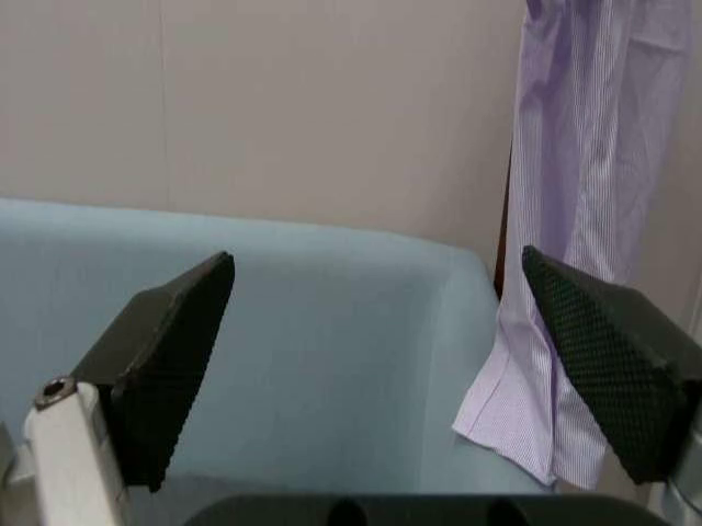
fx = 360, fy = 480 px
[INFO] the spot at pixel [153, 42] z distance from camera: 69.4 centimetres.
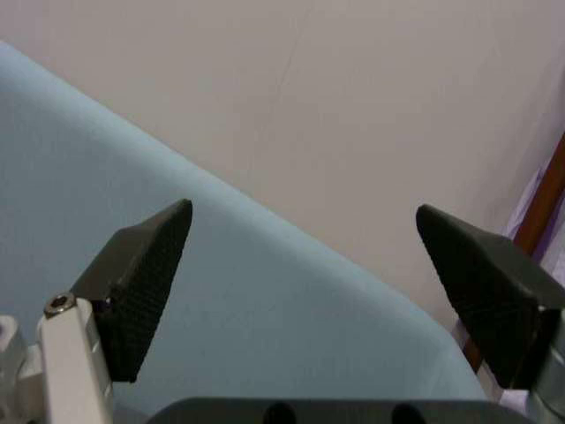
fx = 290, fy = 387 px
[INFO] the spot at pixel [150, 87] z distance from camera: 60.3 centimetres.
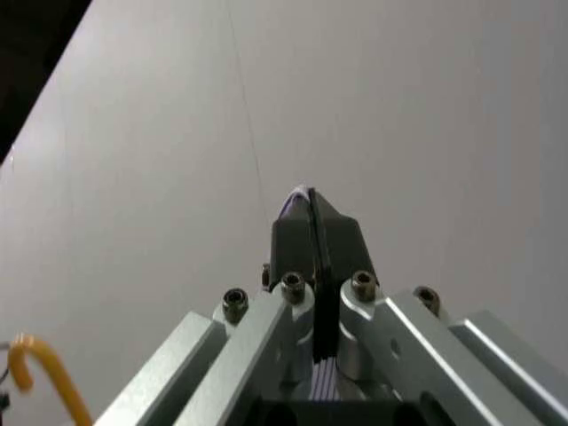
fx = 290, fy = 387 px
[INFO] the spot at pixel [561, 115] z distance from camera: 31.9 centimetres.
